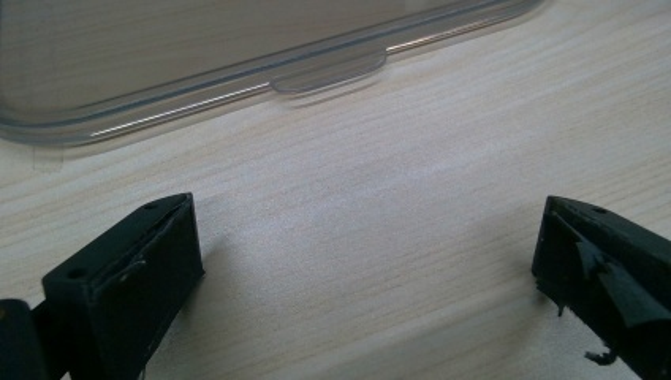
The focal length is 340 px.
What distance is the spot at x=318, y=100 from the camera at? Measure in cm. Leave out the unit. 12
From where this photo was taken, how far away is the spot at x=244, y=193? Measure in cm. Leave out the unit. 11
How far is the spot at x=287, y=319 from the spot at x=244, y=193? Measure in cm. Leave out the unit. 4
